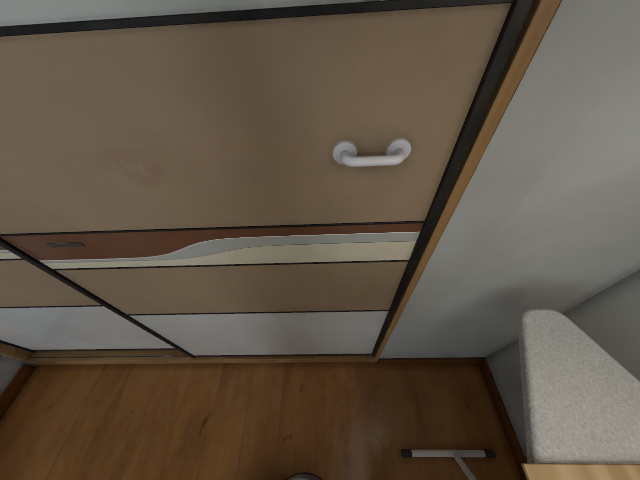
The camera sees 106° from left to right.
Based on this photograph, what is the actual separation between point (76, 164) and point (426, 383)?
147.7cm

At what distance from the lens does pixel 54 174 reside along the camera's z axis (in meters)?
0.402

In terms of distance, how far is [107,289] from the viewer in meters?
0.706

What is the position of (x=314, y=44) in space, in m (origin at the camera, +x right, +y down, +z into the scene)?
(-0.006, -0.216, 0.269)

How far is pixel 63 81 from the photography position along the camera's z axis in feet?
0.977

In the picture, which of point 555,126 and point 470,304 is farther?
point 470,304

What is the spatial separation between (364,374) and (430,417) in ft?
1.088

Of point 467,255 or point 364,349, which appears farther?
point 364,349

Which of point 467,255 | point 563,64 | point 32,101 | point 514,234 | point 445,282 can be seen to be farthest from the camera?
point 445,282

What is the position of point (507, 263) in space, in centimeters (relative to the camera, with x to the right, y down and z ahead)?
(44.1, 5.5, 57.4)

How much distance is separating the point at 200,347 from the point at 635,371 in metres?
1.453

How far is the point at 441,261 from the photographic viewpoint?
1.865 ft

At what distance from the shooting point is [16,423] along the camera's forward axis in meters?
1.180

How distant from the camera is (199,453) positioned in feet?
3.529

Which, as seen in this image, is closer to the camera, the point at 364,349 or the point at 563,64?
the point at 563,64

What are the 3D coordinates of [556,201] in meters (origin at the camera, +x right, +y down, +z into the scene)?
(0.414, -0.067, 0.426)

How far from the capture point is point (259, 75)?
292 millimetres

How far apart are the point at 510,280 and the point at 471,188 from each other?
1.263 ft

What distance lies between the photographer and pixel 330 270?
0.624 meters

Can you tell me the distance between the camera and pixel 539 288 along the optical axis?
66.6 cm

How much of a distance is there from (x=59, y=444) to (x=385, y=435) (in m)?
1.491

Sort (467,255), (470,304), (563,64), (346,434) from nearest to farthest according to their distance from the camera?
(563,64) → (467,255) → (470,304) → (346,434)

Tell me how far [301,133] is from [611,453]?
2.296ft
